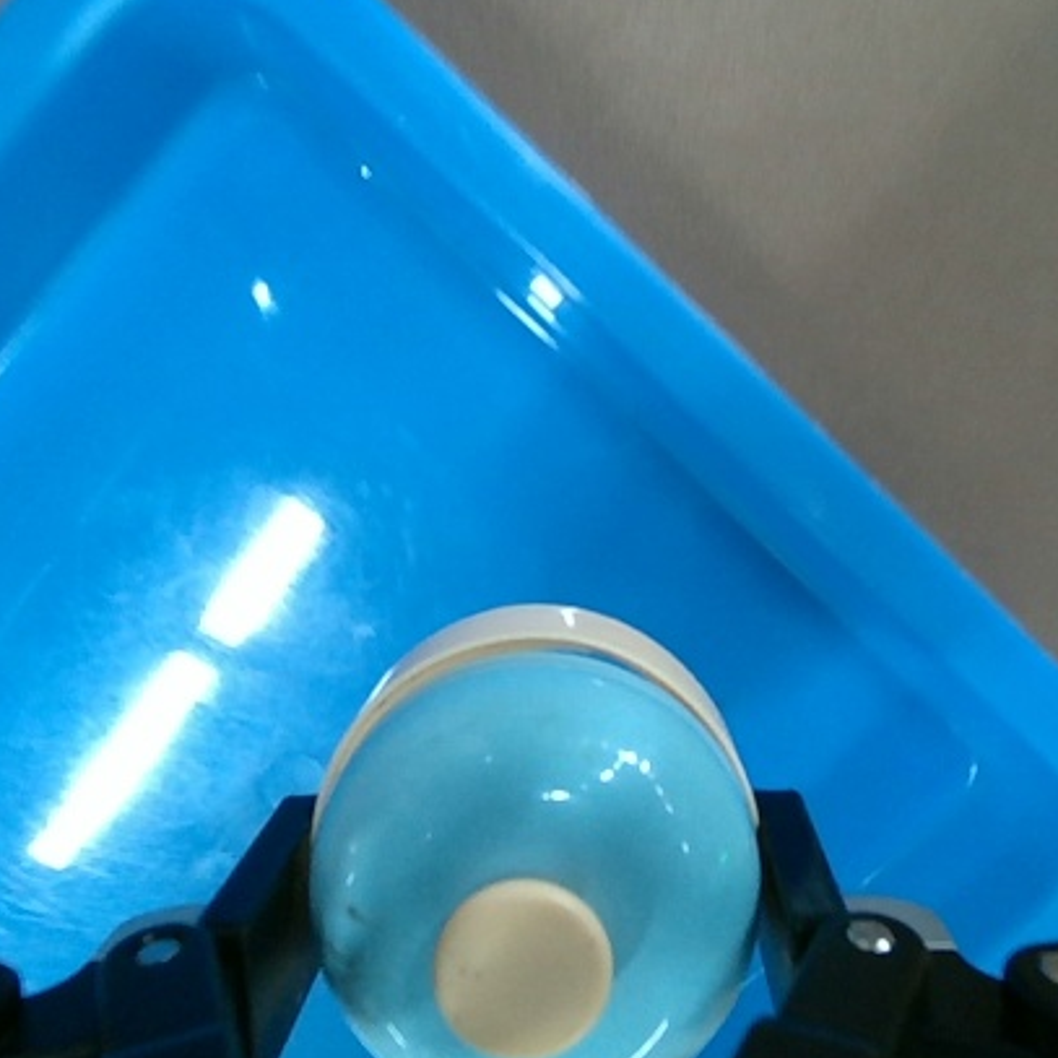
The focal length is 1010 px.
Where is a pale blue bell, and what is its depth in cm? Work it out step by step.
Location: (536, 840)
Edge pixels: (313, 844), (757, 844)
Size in pixels = 757 - 313 = 444 px
Physical size: about 5.7 cm
Distance = focal length * physical size / size in pixels = 1010 * 5.7 / 444 = 13.0 cm
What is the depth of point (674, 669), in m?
0.144
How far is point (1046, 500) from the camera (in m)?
0.213
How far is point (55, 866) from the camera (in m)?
0.225
